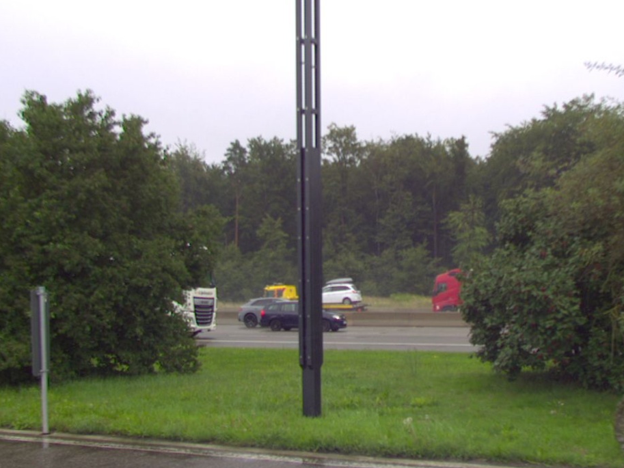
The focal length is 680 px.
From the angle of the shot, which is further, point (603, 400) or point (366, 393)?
point (366, 393)

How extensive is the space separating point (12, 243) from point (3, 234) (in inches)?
9.1

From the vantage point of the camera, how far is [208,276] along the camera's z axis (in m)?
14.6

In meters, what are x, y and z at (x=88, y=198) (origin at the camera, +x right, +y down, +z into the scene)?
(-3.83, -0.57, 12.06)

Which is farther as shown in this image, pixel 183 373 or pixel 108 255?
pixel 183 373

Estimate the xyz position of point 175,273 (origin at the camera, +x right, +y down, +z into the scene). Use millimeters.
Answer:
(-2666, 778, 13589)

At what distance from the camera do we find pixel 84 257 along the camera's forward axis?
11972 millimetres

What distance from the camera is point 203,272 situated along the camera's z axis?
1441cm

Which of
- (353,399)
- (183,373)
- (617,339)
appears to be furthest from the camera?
(183,373)

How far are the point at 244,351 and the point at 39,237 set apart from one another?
1027 centimetres

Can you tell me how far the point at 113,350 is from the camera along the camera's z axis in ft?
45.0

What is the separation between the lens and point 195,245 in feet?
47.5

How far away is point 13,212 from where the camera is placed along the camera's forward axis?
12.4 m

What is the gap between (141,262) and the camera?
1241 cm

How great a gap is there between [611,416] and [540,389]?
71.5 inches

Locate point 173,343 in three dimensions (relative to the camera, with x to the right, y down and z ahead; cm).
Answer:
(-275, 215, 1365)

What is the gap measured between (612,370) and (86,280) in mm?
8832

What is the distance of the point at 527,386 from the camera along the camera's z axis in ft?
33.1

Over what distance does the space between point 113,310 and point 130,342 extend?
110cm

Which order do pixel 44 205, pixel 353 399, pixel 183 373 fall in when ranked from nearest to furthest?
1. pixel 353 399
2. pixel 44 205
3. pixel 183 373

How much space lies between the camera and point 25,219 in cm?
1198

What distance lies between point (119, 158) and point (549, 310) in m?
7.95

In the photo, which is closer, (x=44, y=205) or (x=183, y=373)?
(x=44, y=205)
